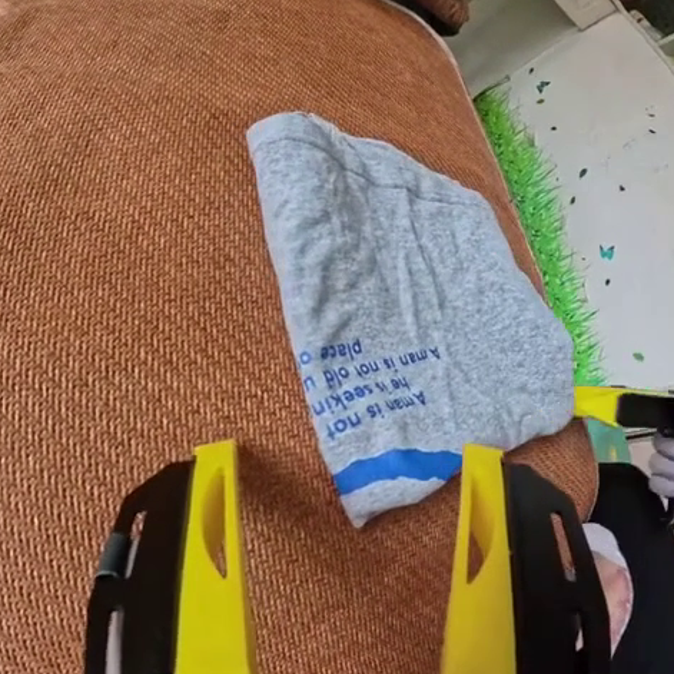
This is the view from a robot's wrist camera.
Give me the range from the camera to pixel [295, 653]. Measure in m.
0.245 m or so.
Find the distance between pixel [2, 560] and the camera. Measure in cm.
Around 18.1 cm.
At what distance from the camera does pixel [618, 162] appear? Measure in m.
About 1.960 m.
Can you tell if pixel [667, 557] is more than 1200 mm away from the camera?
no
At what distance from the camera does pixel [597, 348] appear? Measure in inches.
Roughly 80.8 in from the viewpoint.
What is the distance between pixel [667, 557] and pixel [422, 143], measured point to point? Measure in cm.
That's roughly 88.6 cm.
